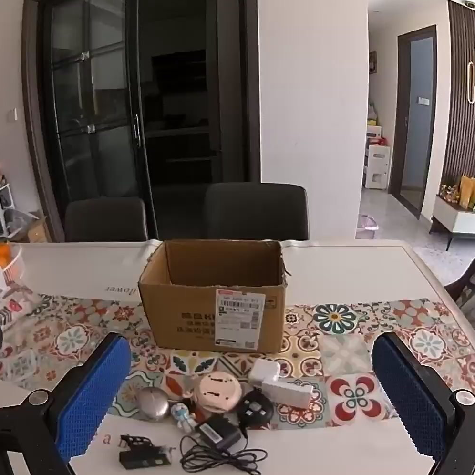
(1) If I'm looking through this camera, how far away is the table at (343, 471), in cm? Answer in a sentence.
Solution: The range from the camera to the table at (343, 471) is 30.4 centimeters.
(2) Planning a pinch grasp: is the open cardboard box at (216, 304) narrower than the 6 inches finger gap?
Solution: No.
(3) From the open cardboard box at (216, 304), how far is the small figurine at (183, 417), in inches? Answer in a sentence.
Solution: The estimated distance from the small figurine at (183, 417) to the open cardboard box at (216, 304) is 7.2 inches.
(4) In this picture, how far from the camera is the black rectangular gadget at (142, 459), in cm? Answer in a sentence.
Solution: The camera sees the black rectangular gadget at (142, 459) at a depth of 30.2 centimeters.
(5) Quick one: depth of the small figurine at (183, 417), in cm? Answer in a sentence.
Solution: The z-distance from the camera to the small figurine at (183, 417) is 37.4 centimeters.
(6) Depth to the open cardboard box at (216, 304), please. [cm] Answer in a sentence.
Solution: The camera sees the open cardboard box at (216, 304) at a depth of 45.3 centimeters.
